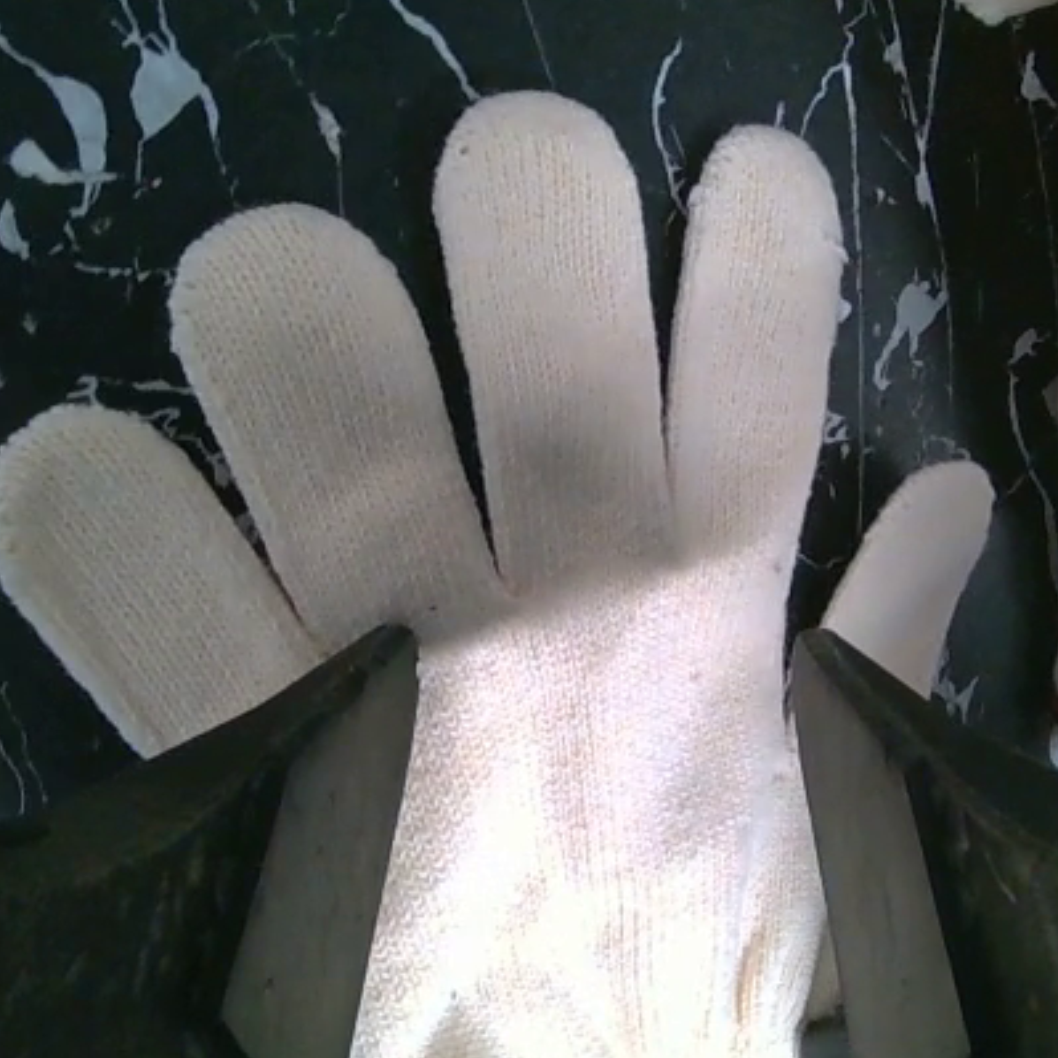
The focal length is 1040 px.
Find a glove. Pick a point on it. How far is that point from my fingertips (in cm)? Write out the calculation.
Where the fingertips would meet: pixel (600, 651), depth ≈ 14.9 cm
Glove: pixel (605, 916), depth ≈ 17.3 cm
Ahead = object depth − fingertip depth = 17.3 − 14.9 = 2.4 cm
Right of the fingertips ≈ 0.1 cm
Down from the fingertips ≈ 4.7 cm
Straight-line distance = √(ahead² + right² + down²) = √(2.4² + 0.1² + 4.7²) = 5.3 cm
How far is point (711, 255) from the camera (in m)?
0.157
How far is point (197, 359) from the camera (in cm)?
12.8
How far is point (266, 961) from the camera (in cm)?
8.9
